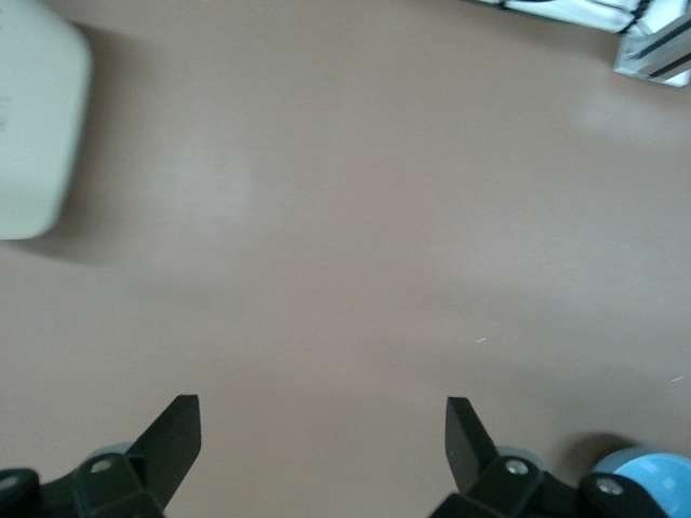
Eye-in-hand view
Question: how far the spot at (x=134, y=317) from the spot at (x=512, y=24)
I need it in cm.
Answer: 55.5cm

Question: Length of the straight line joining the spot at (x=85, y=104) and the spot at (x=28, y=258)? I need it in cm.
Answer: 19.4cm

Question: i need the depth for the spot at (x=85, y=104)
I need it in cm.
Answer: 47.8cm

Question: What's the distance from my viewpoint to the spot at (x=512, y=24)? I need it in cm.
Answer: 47.2cm

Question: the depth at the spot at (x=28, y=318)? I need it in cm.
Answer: 49.5cm

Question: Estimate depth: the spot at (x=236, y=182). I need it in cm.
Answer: 48.3cm

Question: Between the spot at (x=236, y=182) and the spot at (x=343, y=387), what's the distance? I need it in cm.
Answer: 27.1cm

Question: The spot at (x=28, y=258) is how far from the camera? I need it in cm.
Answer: 49.1cm

